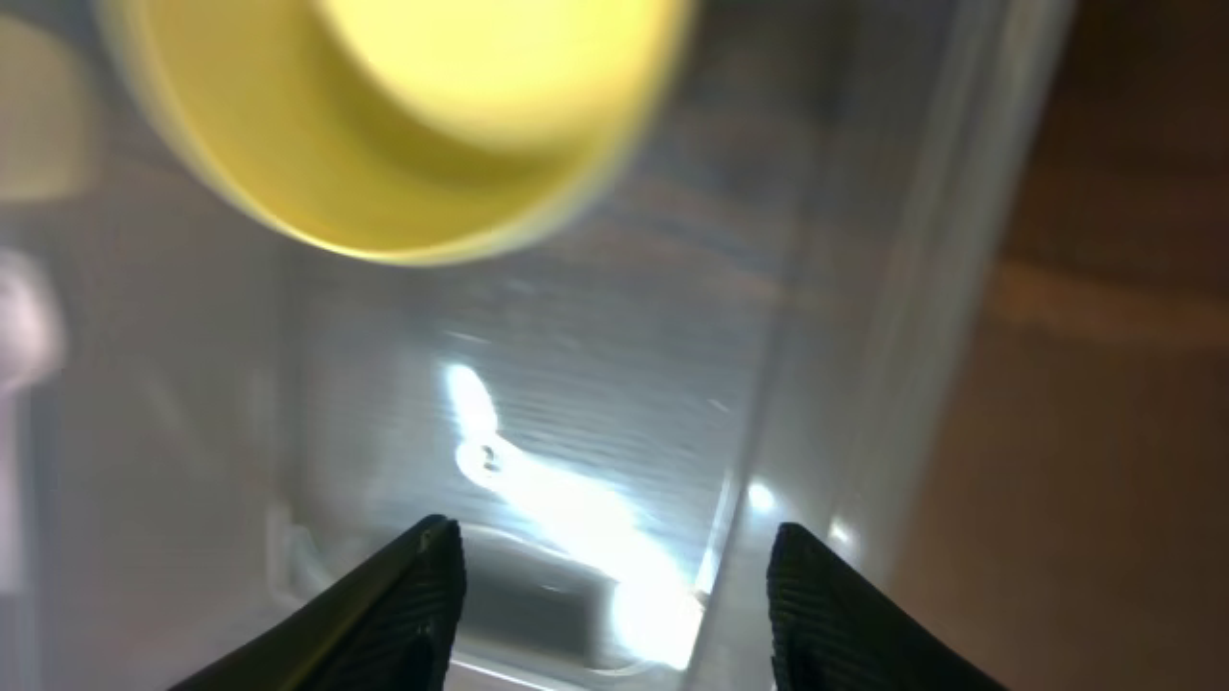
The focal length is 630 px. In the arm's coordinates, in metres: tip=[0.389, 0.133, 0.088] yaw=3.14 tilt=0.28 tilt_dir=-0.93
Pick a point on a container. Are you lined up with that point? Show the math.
Container: at (628, 392)
Going straight down, the gripper lands at: (665, 396)
Gap right in the image ≈ -0.011 m
Gap up in the image ≈ 0.001 m
Image right, in the arm's axes = (cos(yaw), sin(yaw)) = (cos(3.14), sin(3.14)) = (-1.000, 0.002)
Image up, in the arm's axes = (-sin(yaw), cos(yaw)) = (-0.002, -1.000)
Move = gap right · image right + gap up · image up = -0.011 · (-1.000, 0.002) + 0.001 · (-0.002, -1.000) = (0.011, -0.001) m
Goal = tip + move = (0.389, 0.133) + (0.011, -0.001) = (0.400, 0.132) m
Distance to move = √(0.011² + (-0.001)²) = 0.011 m
Lined up (within 0.02 m)? 0.011 < 0.02, so yes
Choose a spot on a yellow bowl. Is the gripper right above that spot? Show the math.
Yellow bowl: at (240, 68)
Going straight down, the gripper lands at: (665, 396)
Gap right in the image ≈ -0.091 m
Gap up in the image ≈ 0.085 m
Image right, in the arm's axes = (cos(yaw), sin(yaw)) = (cos(3.14), sin(3.14)) = (-1.000, 0.002)
Image up, in the arm's axes = (-sin(yaw), cos(yaw)) = (-0.002, -1.000)
Move = gap right · image right + gap up · image up = -0.091 · (-1.000, 0.002) + 0.085 · (-0.002, -1.000) = (0.091, -0.085) m
Goal = tip + move = (0.389, 0.133) + (0.091, -0.085) = (0.480, 0.048) m
Distance to move = √(0.091² + (-0.085)²) = 0.125 m
Lined up (within 0.02 m)? 0.125 ≥ 0.02, so no
